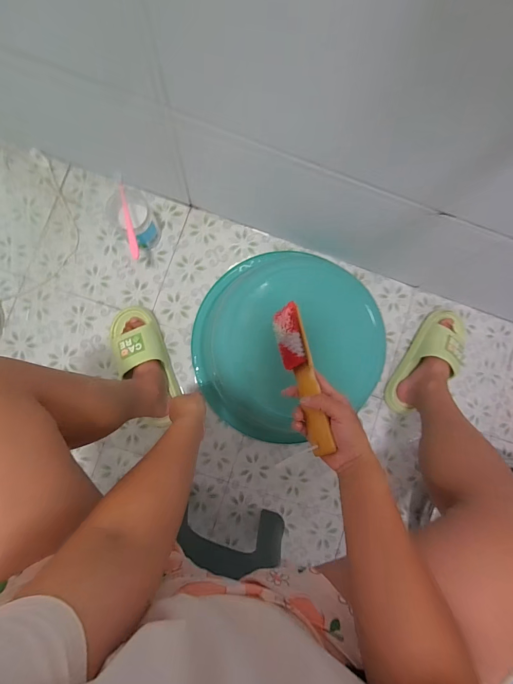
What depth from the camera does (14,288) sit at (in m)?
0.723

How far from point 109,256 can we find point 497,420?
41.95 inches

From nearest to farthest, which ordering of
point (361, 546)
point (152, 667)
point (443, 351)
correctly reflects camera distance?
point (152, 667) < point (361, 546) < point (443, 351)

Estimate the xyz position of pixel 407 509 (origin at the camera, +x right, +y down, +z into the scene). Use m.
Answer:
(0.371, 0.411, 0.772)

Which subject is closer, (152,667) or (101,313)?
(152,667)

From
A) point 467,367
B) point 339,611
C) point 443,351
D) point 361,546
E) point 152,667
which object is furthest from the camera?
point 467,367

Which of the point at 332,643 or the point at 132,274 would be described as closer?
the point at 332,643

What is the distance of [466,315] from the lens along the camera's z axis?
832 millimetres

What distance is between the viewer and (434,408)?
0.613m

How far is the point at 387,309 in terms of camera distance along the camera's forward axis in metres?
0.810

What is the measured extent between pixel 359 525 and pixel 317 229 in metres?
0.658

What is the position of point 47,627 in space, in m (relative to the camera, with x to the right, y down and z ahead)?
(-0.120, 0.164, 0.181)

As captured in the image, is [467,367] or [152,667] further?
[467,367]

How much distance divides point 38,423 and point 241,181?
0.668 meters

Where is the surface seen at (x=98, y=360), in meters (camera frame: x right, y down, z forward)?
(-0.364, 0.043, 0.728)

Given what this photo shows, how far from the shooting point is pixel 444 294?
0.846m

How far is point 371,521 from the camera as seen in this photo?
33.9 centimetres

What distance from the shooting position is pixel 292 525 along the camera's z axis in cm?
75.2

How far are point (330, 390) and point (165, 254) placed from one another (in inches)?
21.22

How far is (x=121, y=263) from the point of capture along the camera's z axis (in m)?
0.753

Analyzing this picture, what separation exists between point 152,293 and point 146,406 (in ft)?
0.929

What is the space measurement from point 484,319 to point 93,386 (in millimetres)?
924

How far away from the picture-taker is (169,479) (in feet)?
1.180
